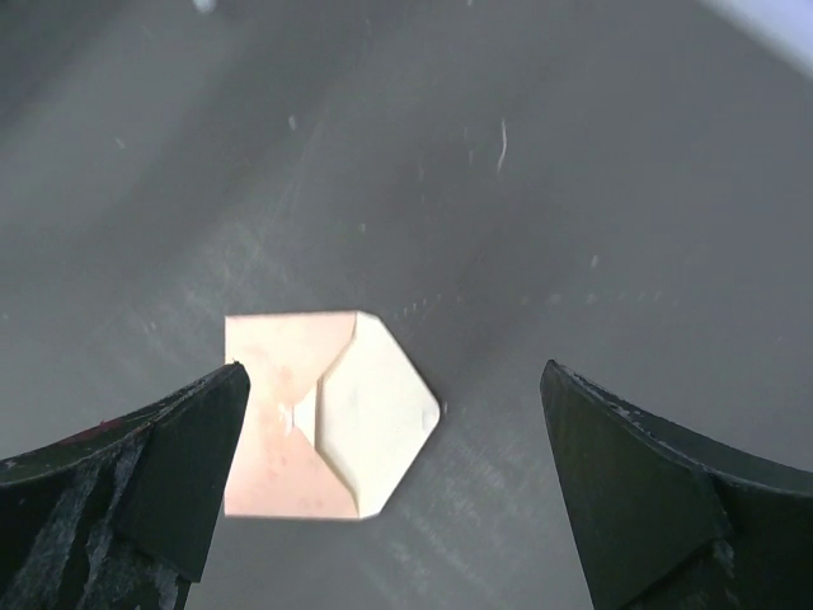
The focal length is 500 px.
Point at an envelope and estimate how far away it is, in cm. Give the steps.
Location: (343, 412)
Edges: (331, 517), (332, 313)
Size in pixels = √((332 - 331)² + (517 - 313)²) = 204 px
True size ≈ 16.0 cm
Distance from the camera = focal length · true size / size in pixels = 500 · 16.0 / 204 = 39.2 cm
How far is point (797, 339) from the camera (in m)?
0.366
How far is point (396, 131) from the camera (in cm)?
41.4
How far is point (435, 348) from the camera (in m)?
0.394
